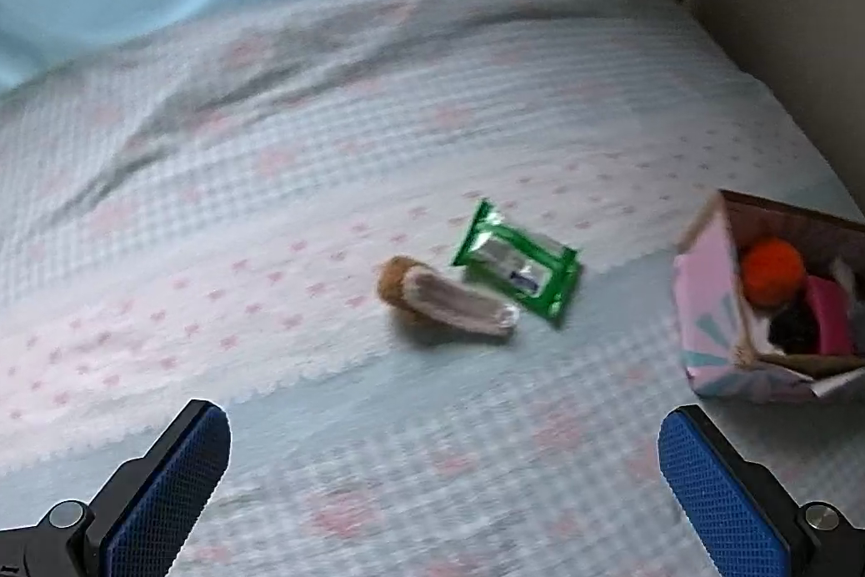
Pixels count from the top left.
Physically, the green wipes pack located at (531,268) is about 12 centimeters in length.
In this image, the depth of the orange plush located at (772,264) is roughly 47 centimeters.
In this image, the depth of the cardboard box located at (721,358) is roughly 42 centimeters.
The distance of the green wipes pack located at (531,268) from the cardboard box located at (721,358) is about 20 centimeters.
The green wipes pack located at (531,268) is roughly 6 centimeters across.
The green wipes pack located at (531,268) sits 48 centimeters from the camera.
